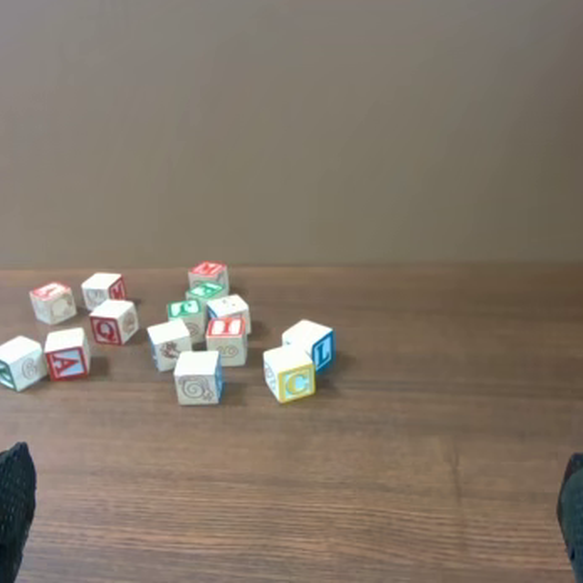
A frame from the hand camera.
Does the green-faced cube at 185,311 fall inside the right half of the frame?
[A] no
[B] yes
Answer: A
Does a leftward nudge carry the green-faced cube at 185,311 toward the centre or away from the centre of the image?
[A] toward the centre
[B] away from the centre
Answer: B
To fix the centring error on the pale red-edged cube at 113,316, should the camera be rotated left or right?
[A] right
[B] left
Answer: B
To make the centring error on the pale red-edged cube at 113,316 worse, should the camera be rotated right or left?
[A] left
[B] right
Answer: B
